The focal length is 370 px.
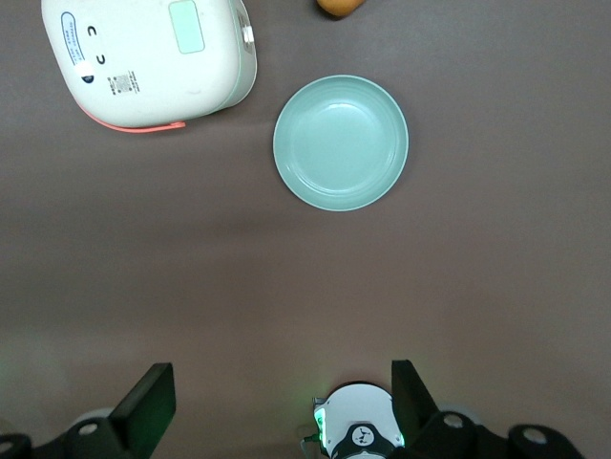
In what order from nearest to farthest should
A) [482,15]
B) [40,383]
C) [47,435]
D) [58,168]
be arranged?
[482,15]
[58,168]
[40,383]
[47,435]

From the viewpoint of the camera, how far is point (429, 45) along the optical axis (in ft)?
1.663

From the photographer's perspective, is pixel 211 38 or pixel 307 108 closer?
pixel 211 38

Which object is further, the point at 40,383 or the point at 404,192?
the point at 40,383

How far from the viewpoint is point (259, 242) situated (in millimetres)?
623

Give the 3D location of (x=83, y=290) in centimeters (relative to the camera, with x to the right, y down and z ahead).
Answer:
(-42.0, 11.1, 67.7)

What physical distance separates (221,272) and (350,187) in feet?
0.886

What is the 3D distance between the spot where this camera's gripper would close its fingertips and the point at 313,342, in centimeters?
55.3

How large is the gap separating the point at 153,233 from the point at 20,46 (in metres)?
0.331

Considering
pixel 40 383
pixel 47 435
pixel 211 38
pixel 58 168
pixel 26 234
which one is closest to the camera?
pixel 211 38

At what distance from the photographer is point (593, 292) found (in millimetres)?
621

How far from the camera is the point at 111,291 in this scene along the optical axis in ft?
2.210

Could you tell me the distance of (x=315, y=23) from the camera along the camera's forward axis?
0.505 m

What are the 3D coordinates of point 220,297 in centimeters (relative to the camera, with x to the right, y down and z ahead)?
(-16.2, 12.2, 66.5)

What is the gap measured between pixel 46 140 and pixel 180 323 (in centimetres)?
38.2

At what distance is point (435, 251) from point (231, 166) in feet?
1.182

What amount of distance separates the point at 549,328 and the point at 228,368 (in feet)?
1.961

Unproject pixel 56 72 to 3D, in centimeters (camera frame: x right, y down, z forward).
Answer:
(-38.0, -23.7, 54.6)

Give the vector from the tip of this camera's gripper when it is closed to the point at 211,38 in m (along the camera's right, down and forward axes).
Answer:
(-0.086, -0.239, 0.199)

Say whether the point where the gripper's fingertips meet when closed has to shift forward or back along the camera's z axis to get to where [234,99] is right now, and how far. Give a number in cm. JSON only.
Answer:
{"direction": "forward", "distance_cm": 29.1}

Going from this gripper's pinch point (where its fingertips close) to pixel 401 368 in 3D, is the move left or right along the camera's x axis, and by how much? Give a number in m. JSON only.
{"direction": "right", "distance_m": 0.042}

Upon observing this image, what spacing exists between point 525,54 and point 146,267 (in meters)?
0.682

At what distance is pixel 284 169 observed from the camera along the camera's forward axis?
56.5cm

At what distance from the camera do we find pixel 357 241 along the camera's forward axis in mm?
613

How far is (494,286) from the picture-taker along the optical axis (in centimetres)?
62.6

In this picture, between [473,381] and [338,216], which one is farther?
[473,381]

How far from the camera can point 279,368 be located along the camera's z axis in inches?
28.02
